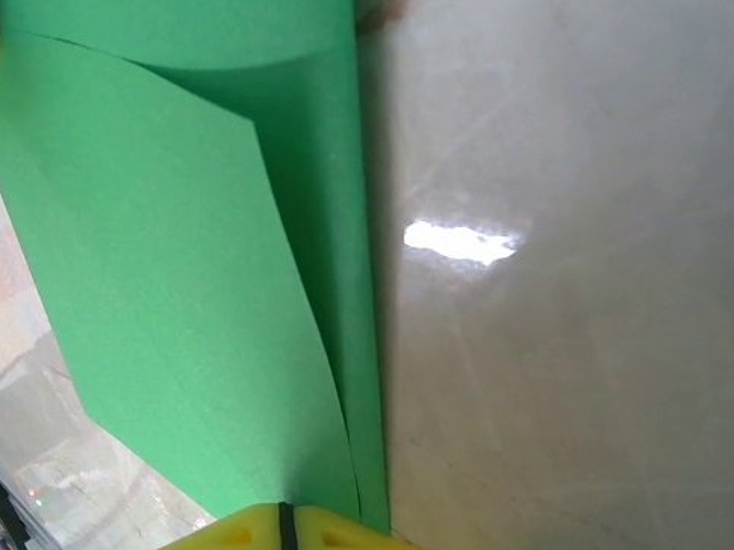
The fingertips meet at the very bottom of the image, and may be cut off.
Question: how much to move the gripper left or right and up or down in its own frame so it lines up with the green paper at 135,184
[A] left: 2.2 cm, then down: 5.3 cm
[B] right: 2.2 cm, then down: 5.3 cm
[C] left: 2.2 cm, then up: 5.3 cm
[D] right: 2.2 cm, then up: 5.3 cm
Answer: C

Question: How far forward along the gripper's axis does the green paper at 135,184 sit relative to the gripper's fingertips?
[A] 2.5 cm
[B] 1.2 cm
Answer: B

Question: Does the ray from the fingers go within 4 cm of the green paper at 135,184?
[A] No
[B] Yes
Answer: A

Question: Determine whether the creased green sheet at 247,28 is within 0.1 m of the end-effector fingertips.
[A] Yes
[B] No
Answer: A

